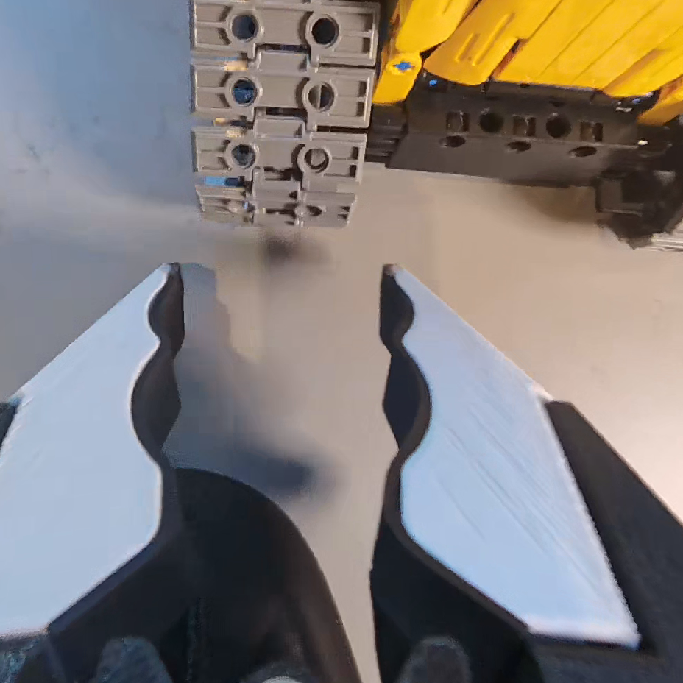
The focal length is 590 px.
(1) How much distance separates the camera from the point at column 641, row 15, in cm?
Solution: 10.4
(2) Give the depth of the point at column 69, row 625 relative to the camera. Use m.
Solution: 0.060
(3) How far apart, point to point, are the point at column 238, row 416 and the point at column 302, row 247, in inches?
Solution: 2.0
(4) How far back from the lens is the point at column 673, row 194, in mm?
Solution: 148
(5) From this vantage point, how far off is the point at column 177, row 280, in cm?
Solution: 12.8
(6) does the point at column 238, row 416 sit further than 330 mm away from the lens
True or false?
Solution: false
